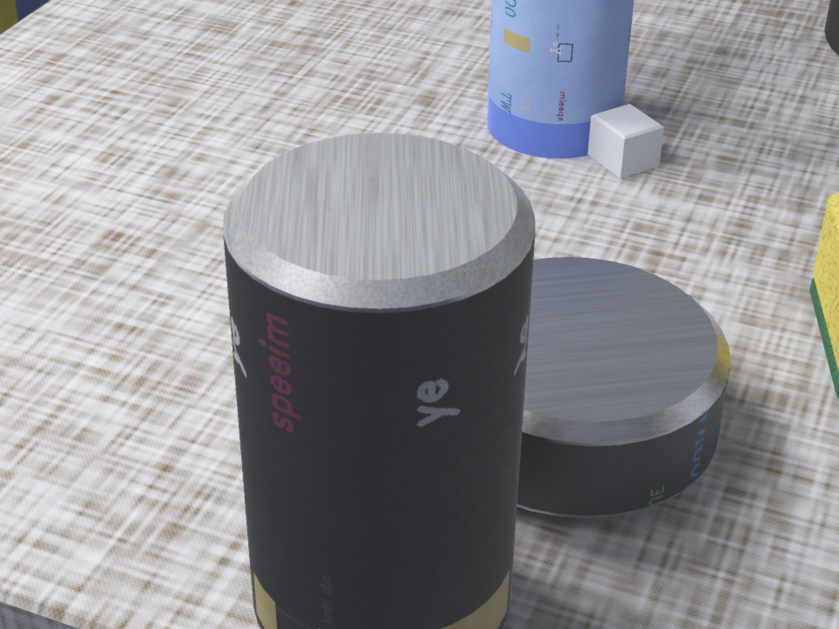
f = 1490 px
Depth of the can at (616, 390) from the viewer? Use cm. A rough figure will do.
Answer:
40
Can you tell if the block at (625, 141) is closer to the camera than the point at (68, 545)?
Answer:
nope
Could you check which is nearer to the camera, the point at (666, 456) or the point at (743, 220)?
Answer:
point at (666, 456)
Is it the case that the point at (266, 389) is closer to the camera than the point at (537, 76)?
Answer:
yep
